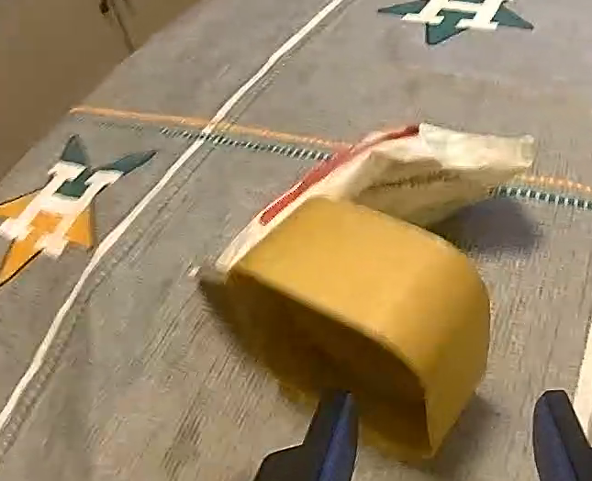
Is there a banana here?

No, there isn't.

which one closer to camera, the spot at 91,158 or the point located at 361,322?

The point located at 361,322, it seems.

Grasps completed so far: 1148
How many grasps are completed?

1148 grasps

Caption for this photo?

A gripper approaches a tipped-over yellow-brown container and a crumpled packet on gray fabric with star logos.

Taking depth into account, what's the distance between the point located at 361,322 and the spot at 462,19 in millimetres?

Just about 272 millimetres.

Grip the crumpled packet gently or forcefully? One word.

Gently

